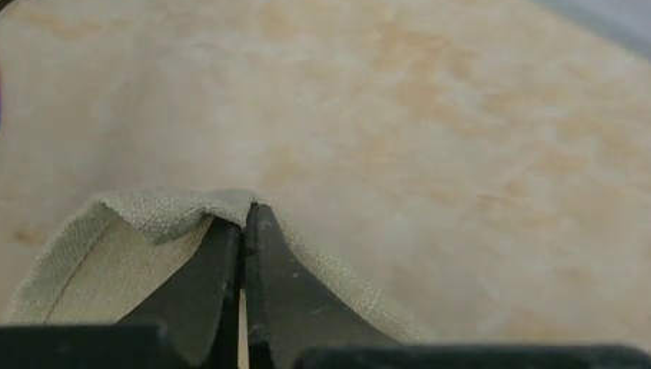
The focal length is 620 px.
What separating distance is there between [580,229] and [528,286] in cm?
6.4

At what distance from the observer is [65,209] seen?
13.53 inches

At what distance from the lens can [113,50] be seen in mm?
373

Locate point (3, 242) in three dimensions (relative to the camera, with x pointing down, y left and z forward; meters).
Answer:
(0.033, 0.180, 0.328)

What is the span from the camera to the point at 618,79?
1.698 feet

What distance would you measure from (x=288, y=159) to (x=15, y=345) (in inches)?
14.53

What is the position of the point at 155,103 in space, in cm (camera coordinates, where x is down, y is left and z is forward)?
(-5.1, 10.7, 37.6)

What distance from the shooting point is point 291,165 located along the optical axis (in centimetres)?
40.1

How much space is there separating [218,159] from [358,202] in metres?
0.097

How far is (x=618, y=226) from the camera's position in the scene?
484 mm

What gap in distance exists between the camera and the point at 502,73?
0.477 metres

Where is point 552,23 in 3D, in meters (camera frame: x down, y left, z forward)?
(-0.128, -0.178, 0.506)

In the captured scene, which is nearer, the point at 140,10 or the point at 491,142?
the point at 140,10

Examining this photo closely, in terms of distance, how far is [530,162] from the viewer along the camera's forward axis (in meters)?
0.469

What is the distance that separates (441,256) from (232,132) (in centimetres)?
16.1

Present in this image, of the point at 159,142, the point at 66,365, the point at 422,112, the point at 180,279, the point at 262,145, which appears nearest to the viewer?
the point at 66,365

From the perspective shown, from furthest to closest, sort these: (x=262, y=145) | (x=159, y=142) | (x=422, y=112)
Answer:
(x=422, y=112) → (x=262, y=145) → (x=159, y=142)

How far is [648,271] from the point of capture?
485 millimetres

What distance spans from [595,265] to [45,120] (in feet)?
1.273

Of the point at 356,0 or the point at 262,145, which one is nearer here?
the point at 262,145

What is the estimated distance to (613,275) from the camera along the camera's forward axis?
1.552ft

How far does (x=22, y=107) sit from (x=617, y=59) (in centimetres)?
45.2

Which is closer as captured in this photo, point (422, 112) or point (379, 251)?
point (379, 251)
